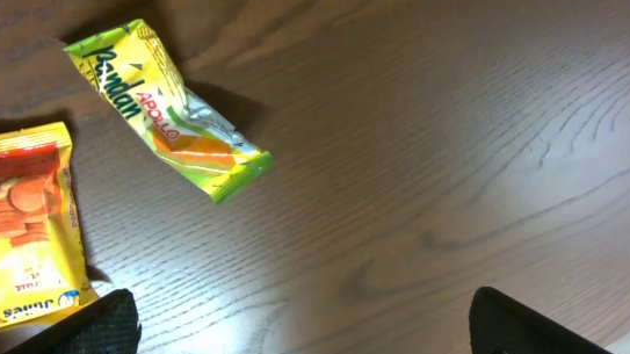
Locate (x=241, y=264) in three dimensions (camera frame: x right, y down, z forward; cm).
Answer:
(-5.4, 6.4, 27.5)

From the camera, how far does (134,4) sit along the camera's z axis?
0.695 ft

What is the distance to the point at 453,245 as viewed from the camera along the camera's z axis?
337 millimetres

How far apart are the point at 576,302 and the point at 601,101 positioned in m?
0.214

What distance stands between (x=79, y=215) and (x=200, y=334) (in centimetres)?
12.3

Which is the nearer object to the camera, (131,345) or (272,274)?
(131,345)

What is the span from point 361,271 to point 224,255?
0.373 ft

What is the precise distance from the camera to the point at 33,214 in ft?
0.644

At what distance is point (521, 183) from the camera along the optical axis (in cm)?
34.5

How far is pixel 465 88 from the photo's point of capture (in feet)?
0.986

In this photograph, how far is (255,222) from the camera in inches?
10.64

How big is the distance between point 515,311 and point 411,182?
9.05 inches

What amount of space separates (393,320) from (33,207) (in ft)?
0.940

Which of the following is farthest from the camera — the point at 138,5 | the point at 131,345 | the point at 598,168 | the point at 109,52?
the point at 598,168

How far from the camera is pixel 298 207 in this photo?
27.9 centimetres

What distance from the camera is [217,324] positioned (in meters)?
0.281

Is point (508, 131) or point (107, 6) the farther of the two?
point (508, 131)

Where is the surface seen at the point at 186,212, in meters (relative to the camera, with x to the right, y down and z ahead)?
(-0.088, 0.024, 0.252)

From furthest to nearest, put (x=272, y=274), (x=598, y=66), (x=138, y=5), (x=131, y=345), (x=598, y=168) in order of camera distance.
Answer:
(x=598, y=168) → (x=598, y=66) → (x=272, y=274) → (x=138, y=5) → (x=131, y=345)

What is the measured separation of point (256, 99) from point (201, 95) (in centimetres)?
3.6

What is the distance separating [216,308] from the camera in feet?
0.909

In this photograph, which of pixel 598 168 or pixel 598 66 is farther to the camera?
pixel 598 168

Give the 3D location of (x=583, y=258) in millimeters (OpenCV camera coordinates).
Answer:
(278, 84, 399)
